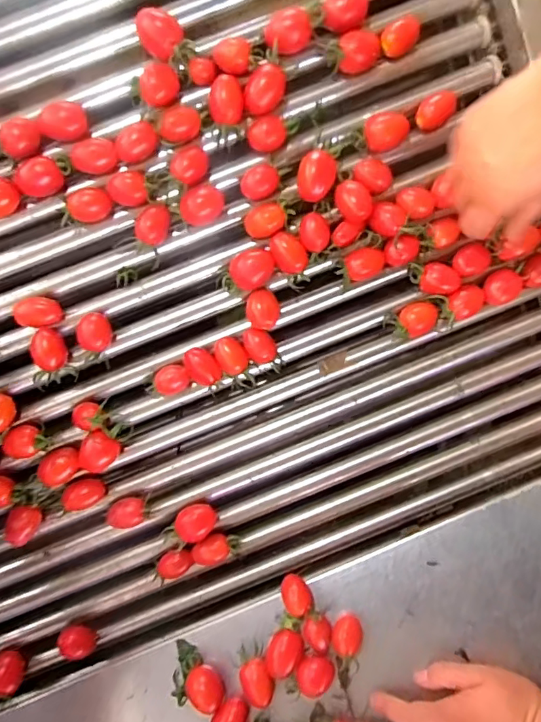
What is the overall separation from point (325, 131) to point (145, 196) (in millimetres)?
158

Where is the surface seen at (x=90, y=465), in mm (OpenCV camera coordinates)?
(-153, 89, 428)

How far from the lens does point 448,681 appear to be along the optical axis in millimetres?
400

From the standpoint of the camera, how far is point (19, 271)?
41.7 cm

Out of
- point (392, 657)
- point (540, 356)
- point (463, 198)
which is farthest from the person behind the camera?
point (540, 356)

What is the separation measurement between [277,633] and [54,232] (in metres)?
0.383

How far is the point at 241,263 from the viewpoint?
1.371 feet

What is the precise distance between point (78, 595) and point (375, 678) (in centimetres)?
27.2

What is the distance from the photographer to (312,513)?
0.481 metres

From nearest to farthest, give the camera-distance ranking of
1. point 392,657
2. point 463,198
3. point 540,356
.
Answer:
point 463,198 → point 392,657 → point 540,356

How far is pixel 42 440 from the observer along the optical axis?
1.366 feet

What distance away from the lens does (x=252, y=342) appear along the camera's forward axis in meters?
0.435

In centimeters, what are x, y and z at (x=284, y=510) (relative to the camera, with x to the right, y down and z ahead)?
(1.3, 14.1, 47.8)

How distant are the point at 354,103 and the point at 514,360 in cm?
27.3

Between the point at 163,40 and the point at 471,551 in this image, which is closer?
the point at 163,40

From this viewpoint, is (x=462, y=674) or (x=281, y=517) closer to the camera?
(x=462, y=674)

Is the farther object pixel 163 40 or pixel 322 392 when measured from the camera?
pixel 322 392

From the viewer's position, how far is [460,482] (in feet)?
1.601

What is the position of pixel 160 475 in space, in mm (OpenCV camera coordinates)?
(-100, 104, 457)

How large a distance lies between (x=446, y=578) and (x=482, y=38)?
0.461 metres

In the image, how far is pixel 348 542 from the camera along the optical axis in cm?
48.5

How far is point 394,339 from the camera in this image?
0.455m

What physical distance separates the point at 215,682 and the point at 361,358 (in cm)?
30.2
